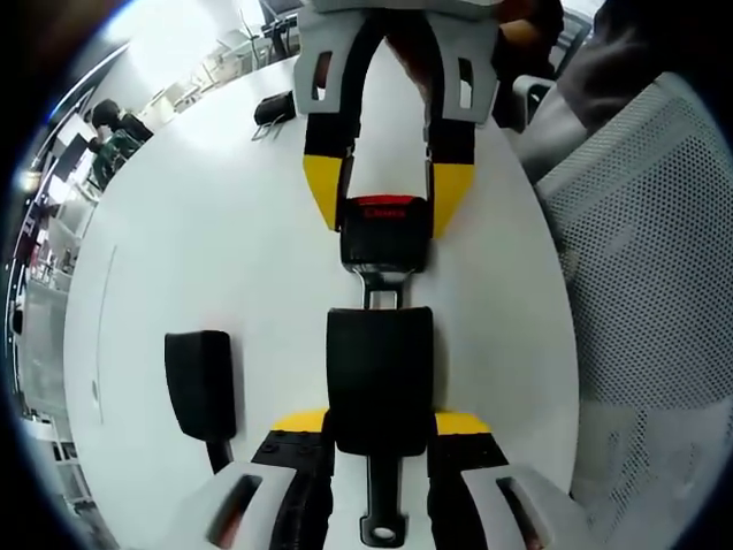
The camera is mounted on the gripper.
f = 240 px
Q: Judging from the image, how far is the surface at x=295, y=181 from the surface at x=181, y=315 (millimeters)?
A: 151mm
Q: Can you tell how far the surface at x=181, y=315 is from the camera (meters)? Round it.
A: 0.16m
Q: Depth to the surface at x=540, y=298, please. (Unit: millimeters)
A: 126mm
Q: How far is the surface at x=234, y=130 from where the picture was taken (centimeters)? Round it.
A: 25cm
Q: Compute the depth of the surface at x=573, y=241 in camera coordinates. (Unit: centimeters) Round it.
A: 13cm
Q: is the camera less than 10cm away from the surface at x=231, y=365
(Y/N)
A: N
